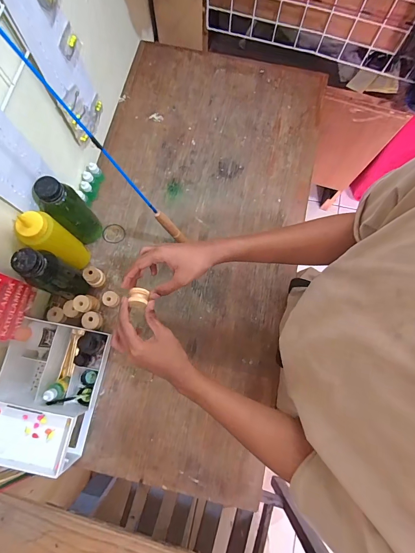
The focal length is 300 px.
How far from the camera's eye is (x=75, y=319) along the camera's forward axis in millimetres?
613

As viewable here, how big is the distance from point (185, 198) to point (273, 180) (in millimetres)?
210

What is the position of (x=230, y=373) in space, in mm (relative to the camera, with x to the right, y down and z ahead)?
(45, 192, 601)

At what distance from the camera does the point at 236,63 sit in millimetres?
785

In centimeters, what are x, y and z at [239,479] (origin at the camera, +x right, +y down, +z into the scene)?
(5.8, 37.2, 55.8)

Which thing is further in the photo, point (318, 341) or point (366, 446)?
point (318, 341)

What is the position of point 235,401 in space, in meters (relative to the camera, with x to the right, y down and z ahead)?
(0.039, 0.176, 0.428)

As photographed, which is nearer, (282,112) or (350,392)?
(350,392)

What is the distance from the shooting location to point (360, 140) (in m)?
1.003

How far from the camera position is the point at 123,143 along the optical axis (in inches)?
28.45

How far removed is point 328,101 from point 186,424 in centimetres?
94.9

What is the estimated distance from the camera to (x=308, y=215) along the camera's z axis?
1.519m

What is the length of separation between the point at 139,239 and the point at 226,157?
0.936 ft

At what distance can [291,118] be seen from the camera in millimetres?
749

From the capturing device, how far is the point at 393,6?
656 mm

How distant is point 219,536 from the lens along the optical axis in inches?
40.44

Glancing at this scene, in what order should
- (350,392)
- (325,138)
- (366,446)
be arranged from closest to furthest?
(366,446)
(350,392)
(325,138)

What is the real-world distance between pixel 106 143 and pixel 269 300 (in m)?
0.541

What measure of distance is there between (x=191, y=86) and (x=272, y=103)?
20.9 centimetres

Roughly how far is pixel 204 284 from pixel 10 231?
0.363m

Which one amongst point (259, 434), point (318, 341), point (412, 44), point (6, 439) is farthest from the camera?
point (412, 44)

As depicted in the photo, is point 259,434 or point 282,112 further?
point 282,112

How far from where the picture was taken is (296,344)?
0.407 m
